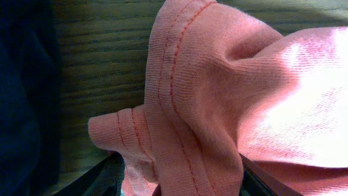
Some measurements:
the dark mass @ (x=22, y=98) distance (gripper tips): 7.1 cm
